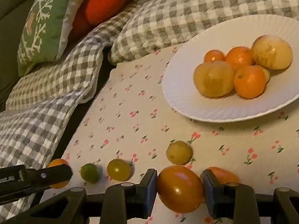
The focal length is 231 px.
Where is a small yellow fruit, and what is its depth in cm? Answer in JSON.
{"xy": [179, 152], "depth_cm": 24.9}
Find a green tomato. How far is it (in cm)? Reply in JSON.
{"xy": [89, 173], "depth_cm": 29.2}
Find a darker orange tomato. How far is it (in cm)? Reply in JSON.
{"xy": [179, 188], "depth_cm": 12.7}
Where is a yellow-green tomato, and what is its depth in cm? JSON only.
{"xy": [118, 169], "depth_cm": 27.0}
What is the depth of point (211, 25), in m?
0.395
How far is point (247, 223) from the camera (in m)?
0.066
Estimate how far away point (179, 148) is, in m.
0.251
